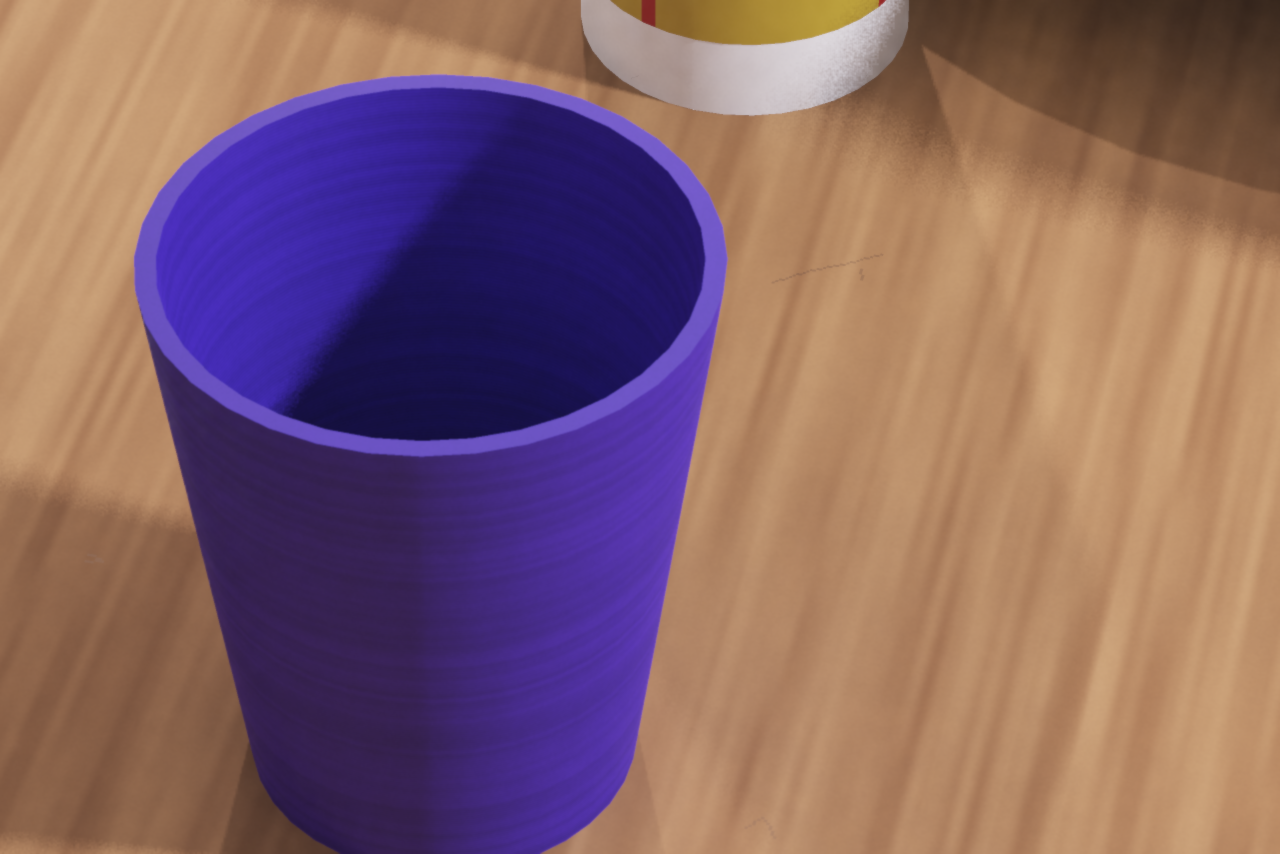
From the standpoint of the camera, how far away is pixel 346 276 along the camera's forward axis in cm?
79.7

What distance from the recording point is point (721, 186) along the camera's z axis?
2.993ft

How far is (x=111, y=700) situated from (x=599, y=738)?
81mm

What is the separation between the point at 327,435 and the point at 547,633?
0.166 feet

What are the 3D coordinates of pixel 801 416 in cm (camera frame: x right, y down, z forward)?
(2.6, -0.2, 86.9)

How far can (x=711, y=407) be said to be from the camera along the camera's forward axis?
871 millimetres

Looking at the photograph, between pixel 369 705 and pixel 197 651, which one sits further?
pixel 197 651

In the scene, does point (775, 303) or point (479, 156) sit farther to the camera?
point (775, 303)

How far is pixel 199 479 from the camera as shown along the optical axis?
75.5 centimetres

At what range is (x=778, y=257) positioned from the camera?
0.899 m

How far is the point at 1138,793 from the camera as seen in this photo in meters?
0.807

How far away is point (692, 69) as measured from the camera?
0.922 metres

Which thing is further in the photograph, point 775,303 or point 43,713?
point 775,303

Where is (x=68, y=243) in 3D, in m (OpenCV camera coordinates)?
(-0.094, -0.030, 0.901)

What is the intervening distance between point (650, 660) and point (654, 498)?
1.81 inches

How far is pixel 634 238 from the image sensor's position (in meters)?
0.781

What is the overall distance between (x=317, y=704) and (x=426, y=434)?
6.0 centimetres
